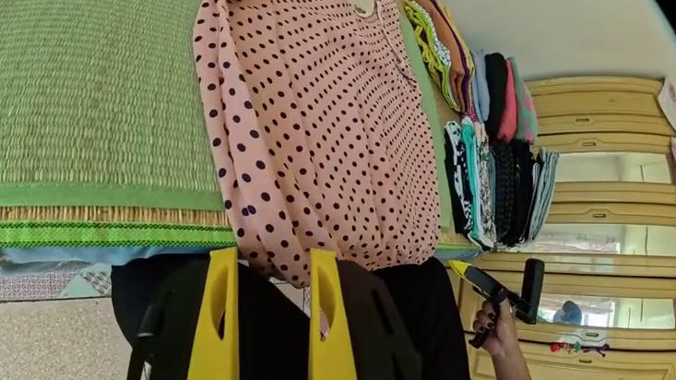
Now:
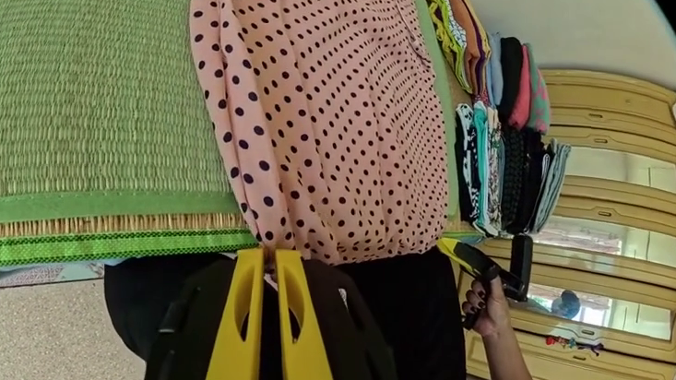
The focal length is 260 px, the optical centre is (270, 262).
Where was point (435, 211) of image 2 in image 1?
[429, 221]
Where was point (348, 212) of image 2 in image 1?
[341, 217]
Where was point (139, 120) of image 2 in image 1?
[155, 126]
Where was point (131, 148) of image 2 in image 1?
[147, 149]
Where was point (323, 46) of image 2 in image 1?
[314, 69]
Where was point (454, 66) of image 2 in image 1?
[440, 85]
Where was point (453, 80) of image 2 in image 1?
[439, 98]
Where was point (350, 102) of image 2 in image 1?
[341, 119]
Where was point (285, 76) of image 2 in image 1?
[281, 94]
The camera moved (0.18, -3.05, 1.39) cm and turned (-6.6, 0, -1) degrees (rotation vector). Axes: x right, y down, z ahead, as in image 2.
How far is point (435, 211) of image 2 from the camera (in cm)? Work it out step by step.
In image 1: (429, 221)
Lens distortion: too large to triangulate
Depth by eye ≈ 40.6 cm
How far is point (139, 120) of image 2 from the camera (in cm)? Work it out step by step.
In image 1: (155, 126)
Lens distortion: too large to triangulate
Depth by eye ≈ 15.3 cm
